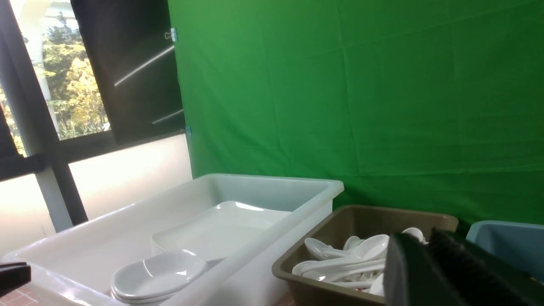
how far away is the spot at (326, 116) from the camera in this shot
798 millimetres

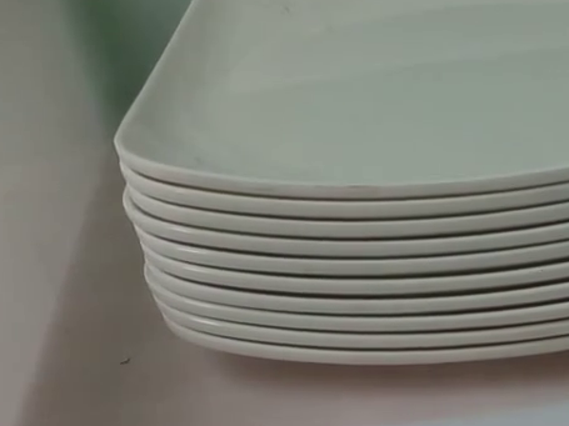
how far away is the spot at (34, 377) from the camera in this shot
420 millimetres

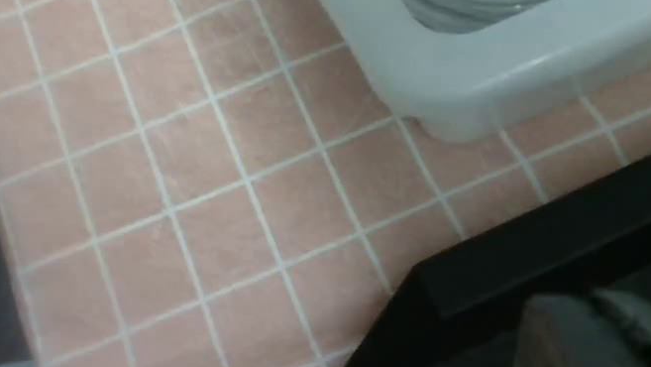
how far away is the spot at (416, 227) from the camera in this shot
422 millimetres

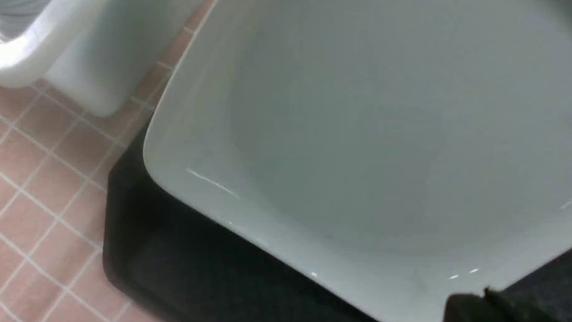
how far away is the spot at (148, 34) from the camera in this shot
471 millimetres

